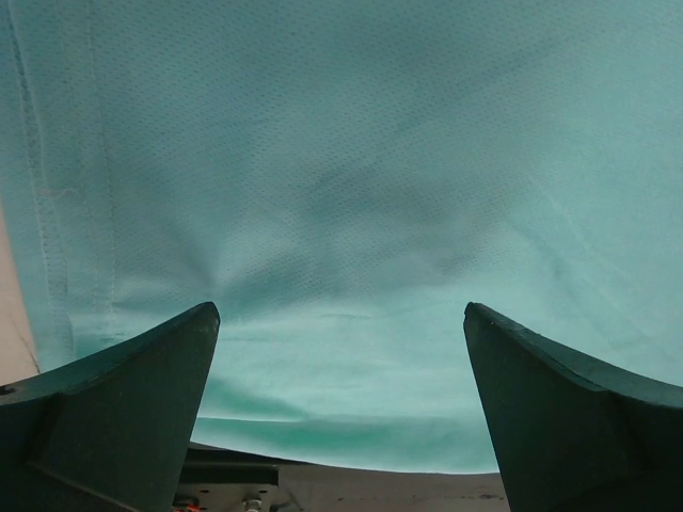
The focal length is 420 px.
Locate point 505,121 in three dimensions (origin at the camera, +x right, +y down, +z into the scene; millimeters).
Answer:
(44, -39, 114)

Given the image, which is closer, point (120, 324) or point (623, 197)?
point (623, 197)

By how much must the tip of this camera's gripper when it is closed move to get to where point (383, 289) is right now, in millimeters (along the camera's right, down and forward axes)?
(17, -7, 11)

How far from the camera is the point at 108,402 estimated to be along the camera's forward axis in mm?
81

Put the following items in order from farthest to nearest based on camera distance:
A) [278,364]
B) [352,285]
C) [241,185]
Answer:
[278,364], [352,285], [241,185]

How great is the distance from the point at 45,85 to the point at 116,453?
8.6cm

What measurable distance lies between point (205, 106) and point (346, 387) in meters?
0.154

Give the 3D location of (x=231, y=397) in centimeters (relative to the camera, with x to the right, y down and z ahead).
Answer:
(-5.6, 6.7, 20.8)

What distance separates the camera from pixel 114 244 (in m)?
0.135

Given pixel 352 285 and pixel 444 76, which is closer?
pixel 444 76

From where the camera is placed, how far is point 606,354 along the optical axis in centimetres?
20.9

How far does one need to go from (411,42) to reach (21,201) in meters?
0.117

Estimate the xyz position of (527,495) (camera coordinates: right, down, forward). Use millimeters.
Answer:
(44, 55, 98)

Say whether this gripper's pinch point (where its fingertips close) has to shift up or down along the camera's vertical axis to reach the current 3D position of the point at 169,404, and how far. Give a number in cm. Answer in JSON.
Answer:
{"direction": "down", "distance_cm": 2.0}

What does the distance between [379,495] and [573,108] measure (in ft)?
1.084

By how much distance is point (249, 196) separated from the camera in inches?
4.93

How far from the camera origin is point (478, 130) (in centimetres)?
11.6

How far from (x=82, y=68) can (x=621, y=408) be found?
128mm

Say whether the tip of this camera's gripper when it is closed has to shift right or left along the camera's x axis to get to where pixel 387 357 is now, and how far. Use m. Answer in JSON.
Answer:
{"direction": "right", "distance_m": 0.022}

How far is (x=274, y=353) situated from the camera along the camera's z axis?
0.187 m

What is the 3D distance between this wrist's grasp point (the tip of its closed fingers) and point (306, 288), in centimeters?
1.6

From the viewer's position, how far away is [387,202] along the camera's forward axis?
131mm

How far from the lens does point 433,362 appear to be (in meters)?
0.203

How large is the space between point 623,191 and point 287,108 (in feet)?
0.362

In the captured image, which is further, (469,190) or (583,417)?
(469,190)

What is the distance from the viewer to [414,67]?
10.2 centimetres

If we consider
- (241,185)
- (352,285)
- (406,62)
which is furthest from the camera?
(352,285)
